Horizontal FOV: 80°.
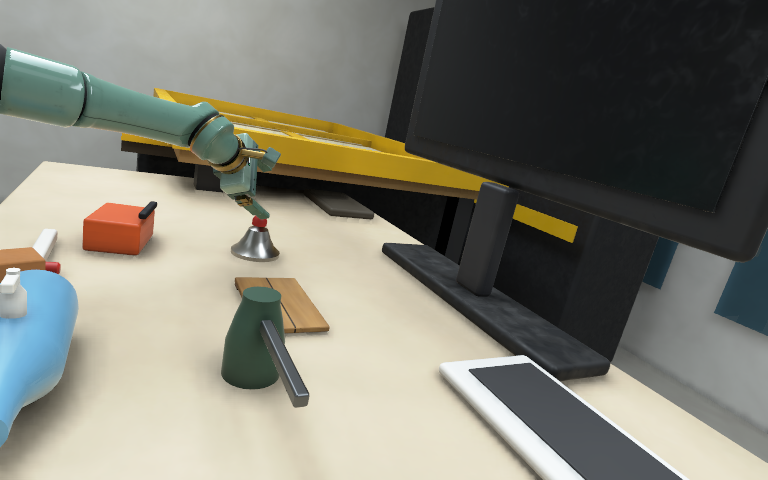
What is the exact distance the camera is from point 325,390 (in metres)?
0.556

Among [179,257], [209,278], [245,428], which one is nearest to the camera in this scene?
[245,428]

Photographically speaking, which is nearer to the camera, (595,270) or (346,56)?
(595,270)

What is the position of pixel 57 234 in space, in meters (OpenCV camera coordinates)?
(-0.583, -0.010, 0.813)

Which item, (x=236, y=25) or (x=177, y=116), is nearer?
(x=177, y=116)

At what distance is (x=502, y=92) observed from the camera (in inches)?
35.33

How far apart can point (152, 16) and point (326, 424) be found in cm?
355.5

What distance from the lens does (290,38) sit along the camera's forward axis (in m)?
3.618

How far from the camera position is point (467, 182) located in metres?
1.748

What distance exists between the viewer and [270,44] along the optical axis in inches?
140.44

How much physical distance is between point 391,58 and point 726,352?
3.252m

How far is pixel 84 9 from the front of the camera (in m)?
2.996

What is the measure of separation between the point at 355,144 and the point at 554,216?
1218 mm

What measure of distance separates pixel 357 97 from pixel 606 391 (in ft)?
12.090

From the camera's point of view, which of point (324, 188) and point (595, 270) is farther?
point (595, 270)

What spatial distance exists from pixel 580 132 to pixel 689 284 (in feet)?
7.685

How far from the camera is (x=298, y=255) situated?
1012 millimetres

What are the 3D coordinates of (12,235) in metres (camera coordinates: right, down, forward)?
(-0.653, -0.008, 0.801)

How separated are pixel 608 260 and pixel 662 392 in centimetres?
79.9

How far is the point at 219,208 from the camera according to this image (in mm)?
1251

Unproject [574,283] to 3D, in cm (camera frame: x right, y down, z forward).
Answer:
(93.4, 21.3, 223.5)

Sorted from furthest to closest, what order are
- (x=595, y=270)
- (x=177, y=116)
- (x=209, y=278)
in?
(x=595, y=270) > (x=209, y=278) > (x=177, y=116)

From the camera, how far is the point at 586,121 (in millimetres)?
726
